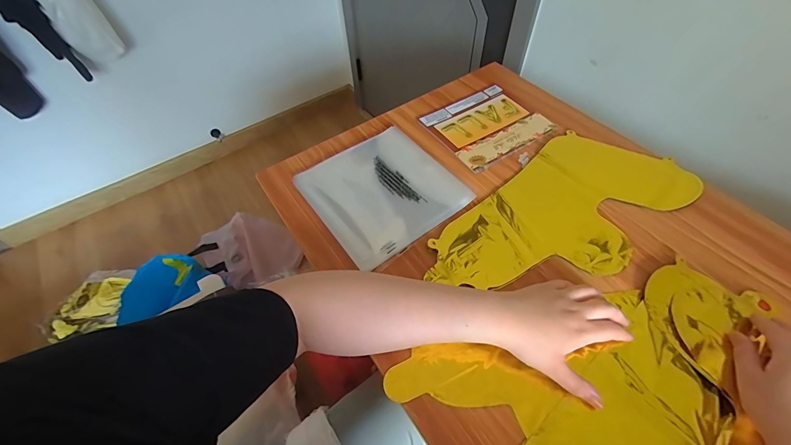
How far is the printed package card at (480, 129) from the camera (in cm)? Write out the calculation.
Edge pixels: (420, 118), (556, 128)
Actual span ≈ 24.8 cm
Span in pixels = √((556 − 420)² + (128 − 118)²) = 136 px
Focal length ≈ 340 px
Depth = focal length × actual span ÷ span in pixels = 340 × 24.8 ÷ 136 = 62.0 cm
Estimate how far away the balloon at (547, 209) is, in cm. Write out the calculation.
Edge pixels: (425, 279), (702, 184)
Actual span ≈ 41.9 cm
Span in pixels = √((702 − 425)² + (279 − 184)²) = 293 px
Depth = focal length × actual span ÷ span in pixels = 340 × 41.9 ÷ 293 = 48.6 cm
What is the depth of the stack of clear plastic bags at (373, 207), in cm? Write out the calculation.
Edge pixels: (330, 233), (434, 159)
Actual span ≈ 19.9 cm
Span in pixels = √((434 − 330)² + (233 − 159)²) = 128 px
Depth = focal length × actual span ÷ span in pixels = 340 × 19.9 ÷ 128 = 52.9 cm
